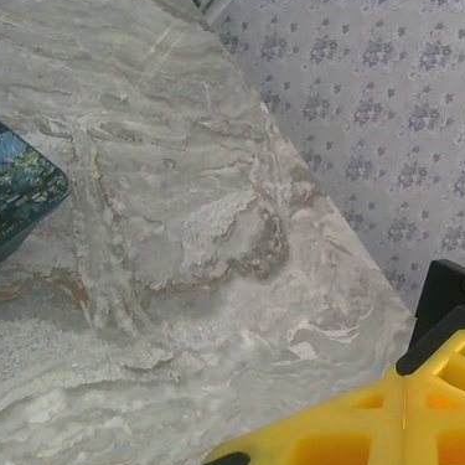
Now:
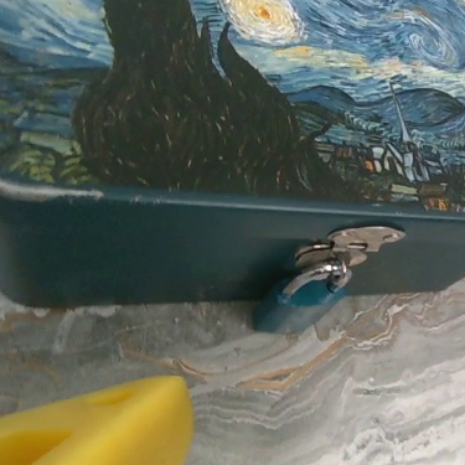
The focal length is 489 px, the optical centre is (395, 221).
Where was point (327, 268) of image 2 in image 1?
out of view
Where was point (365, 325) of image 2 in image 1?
out of view
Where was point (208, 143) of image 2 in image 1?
out of view
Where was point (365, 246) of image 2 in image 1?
out of view
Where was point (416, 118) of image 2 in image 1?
out of view
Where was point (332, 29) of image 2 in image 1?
out of view
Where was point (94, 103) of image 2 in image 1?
out of view
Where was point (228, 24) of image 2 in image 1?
out of view
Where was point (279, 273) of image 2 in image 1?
out of view
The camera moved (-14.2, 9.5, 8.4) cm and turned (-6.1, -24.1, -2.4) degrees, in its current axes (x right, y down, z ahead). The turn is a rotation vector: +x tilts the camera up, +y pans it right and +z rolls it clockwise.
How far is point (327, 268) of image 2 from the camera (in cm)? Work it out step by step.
Match in image 1: out of view, so can't triangulate
Depth by eye ≈ 14.5 cm
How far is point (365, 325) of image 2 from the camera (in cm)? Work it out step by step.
Match in image 1: out of view, so can't triangulate
Depth by eye ≈ 19.4 cm
